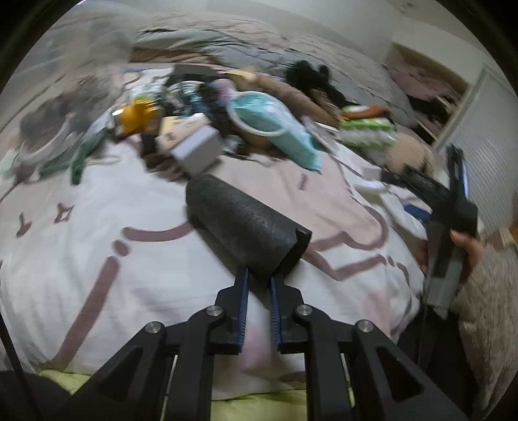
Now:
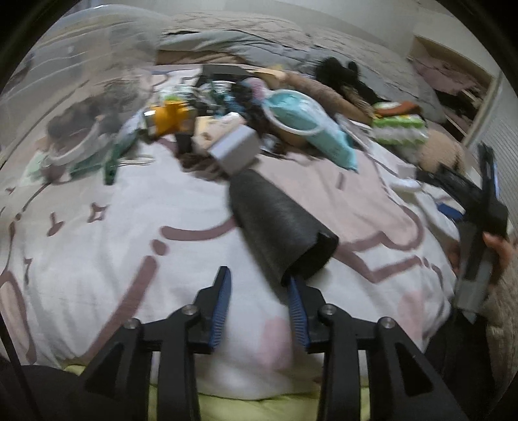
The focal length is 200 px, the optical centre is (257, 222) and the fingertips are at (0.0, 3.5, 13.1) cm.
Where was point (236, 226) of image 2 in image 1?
[196, 227]
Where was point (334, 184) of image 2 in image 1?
[296, 185]
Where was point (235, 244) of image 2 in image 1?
[196, 245]
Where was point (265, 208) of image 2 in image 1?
[235, 210]
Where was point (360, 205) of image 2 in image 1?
[323, 205]
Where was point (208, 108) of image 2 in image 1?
[174, 108]
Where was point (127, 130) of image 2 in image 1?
[95, 129]
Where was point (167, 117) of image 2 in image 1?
[134, 116]
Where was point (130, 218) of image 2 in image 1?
[95, 218]
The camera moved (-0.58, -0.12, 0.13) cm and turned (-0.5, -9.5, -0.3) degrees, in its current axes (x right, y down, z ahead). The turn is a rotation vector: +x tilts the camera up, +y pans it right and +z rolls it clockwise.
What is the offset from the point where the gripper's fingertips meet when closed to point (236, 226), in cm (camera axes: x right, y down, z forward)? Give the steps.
Same point in image 1: (196, 227)
Lens distortion: small
Corrected for the turn = (196, 227) rotated by (0.5, 9.5, 0.3) degrees = (231, 225)
Disparity in x = 231 - 236 = -5 px, too small to triangulate
Depth by eye ≈ 15.9 cm
Right of the camera = (x - centre x) * depth / focal length = (236 - 257) * 15.9 / 200 = -1.7 cm
Down from the camera = (y - centre y) * depth / focal length = (226 - 222) * 15.9 / 200 = 0.3 cm
From the fingertips = (right, down, depth) - fingertips = (-1.7, 0.3, 15.9) - (0.0, 3.5, 13.1) = (-1.7, -3.2, 2.8) cm
If I closed now, would that point be between the fingertips? no
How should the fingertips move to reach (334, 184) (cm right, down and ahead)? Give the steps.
Same point in image 1: (296, 185)
Lens distortion: small
Corrected for the turn = (296, 185) rotated by (0.5, 9.5, 0.3) degrees = (332, 182)
Disparity in x = 332 - 334 = -2 px, too small to triangulate
Depth by eye ≈ 20.6 cm
Right of the camera ≈ 8.5 cm
Down from the camera ≈ -4.2 cm
From the fingertips = (right, down, depth) - fingertips = (8.5, -4.2, 20.6) - (0.0, 3.5, 13.1) = (8.5, -7.7, 7.5) cm
If I closed now, would that point be between the fingertips? no
